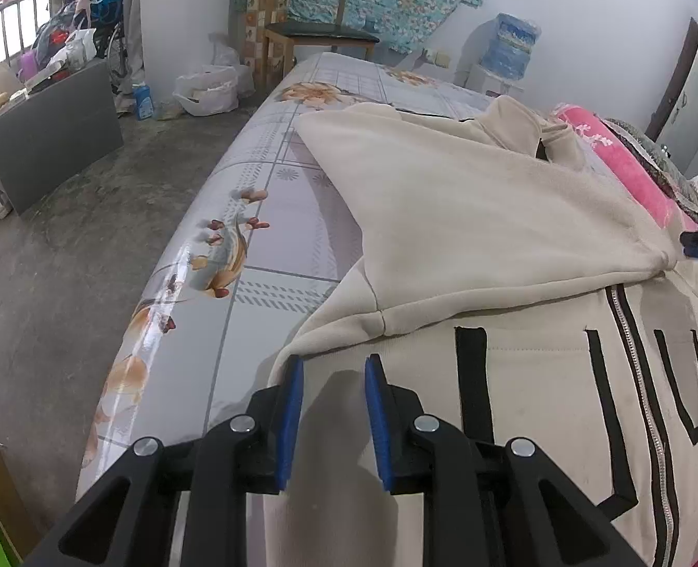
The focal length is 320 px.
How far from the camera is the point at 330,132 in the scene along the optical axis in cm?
22.4

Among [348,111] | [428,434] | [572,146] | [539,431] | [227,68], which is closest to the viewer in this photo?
[428,434]

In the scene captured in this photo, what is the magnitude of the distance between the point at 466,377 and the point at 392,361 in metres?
0.04

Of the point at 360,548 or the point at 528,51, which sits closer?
the point at 360,548

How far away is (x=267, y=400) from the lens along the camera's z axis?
3.53 inches

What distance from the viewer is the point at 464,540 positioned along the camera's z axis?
4.2 centimetres

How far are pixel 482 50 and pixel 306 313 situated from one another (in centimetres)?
198.1

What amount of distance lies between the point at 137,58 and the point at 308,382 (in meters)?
1.80

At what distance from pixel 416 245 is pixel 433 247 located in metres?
0.01

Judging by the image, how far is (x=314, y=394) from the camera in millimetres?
120

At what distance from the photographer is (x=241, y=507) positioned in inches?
2.08

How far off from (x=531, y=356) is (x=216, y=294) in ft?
0.54

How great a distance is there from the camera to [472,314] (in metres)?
0.16

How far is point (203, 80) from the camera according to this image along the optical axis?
108.7cm

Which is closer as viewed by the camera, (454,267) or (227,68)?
(454,267)

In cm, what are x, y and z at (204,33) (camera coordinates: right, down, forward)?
(-70.0, -125.5, 110.7)

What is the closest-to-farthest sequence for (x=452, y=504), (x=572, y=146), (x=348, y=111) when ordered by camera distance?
(x=452, y=504)
(x=348, y=111)
(x=572, y=146)

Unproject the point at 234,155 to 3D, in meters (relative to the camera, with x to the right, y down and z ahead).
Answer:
(-0.087, -0.100, 0.222)

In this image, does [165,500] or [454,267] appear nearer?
[165,500]

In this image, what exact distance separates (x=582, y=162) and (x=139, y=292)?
0.89 metres

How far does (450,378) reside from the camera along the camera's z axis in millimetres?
134

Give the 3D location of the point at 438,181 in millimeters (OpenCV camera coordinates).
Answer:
(61, -70, 205)

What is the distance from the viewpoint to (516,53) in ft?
4.00
